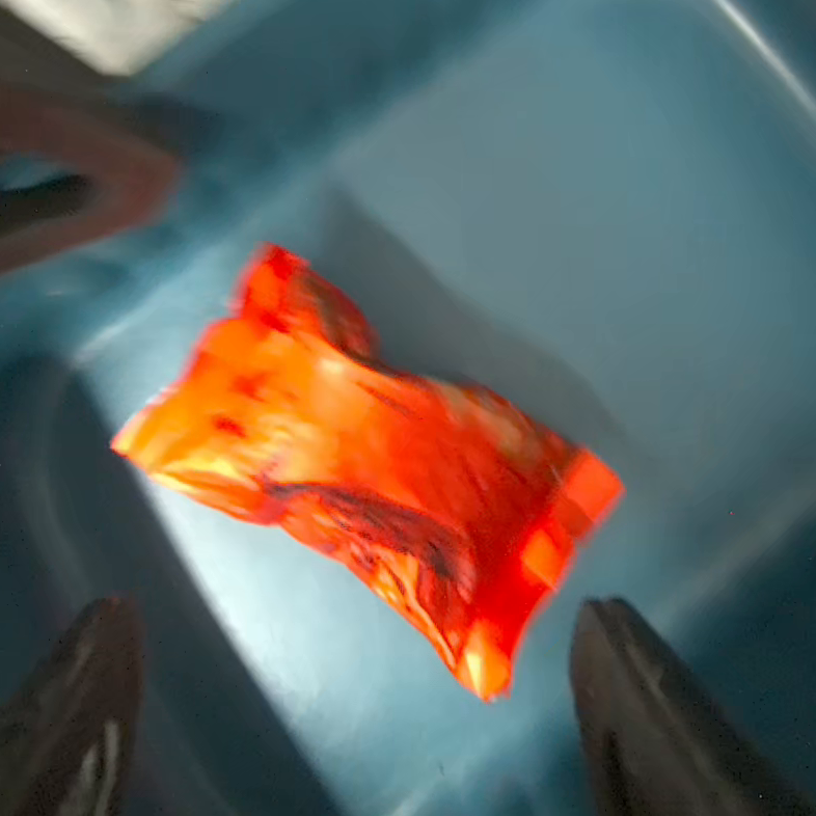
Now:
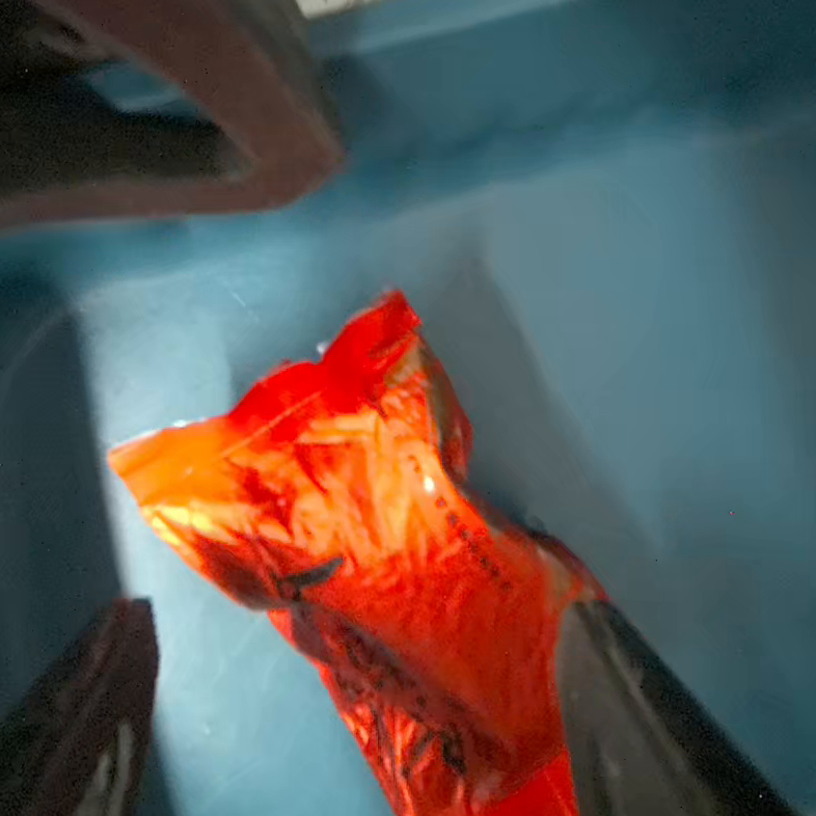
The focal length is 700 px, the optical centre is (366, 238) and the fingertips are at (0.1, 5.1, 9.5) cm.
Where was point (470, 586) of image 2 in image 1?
[391, 427]
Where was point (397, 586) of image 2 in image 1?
[343, 451]
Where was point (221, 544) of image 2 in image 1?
[212, 473]
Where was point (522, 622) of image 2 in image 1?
[437, 440]
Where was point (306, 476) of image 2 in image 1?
[251, 398]
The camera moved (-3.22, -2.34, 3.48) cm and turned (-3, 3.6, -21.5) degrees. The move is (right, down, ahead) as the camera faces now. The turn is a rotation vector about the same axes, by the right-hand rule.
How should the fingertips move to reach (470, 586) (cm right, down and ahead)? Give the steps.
Same point in image 1: (391, 427)
Lens distortion: small
Without the rotation = (391, 427) rotated by (3, -3.6, 21.5) degrees = (284, 377)
Shift in y = 377 - 586 = -209 px
Pixels from centre = 377 - 238 = 139 px
Depth = (focal length * move down - pixels from centre * move ahead) / shift = (700 * (-2.34) - 139 * 3.48) / (-209) = (-1638 - 483.72) / (-209) = -2121.72 / (-209) = 10.2 cm
Right of the camera ≈ 1.5 cm
Down from the camera ≈ 4.7 cm
Offset = (right, down, depth) - fingertips = (1.5, 4.7, 10.2) - (0.1, 5.1, 9.5) = (1.4, -0.4, 0.7) cm
Between the fingers? maybe
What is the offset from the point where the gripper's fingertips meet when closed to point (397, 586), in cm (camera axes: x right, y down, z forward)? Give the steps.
Same point in image 1: (343, 451)
Lens distortion: small
Without the rotation = (343, 451) rotated by (3, -3.6, 21.5) degrees = (231, 383)
Shift in y = 383 - 586 = -203 px
Pixels from centre = 383 - 238 = 145 px
Depth = (focal length * move down - pixels from centre * move ahead) / shift = (700 * (-2.34) - 145 * 3.48) / (-203) = (-1638 - 504.6) / (-203) = -2142.6 / (-203) = 10.6 cm
Right of the camera ≈ 0.5 cm
Down from the camera ≈ 4.9 cm
Offset = (right, down, depth) - fingertips = (0.5, 4.9, 10.6) - (0.1, 5.1, 9.5) = (0.4, -0.2, 1.1) cm
Between the fingers? maybe
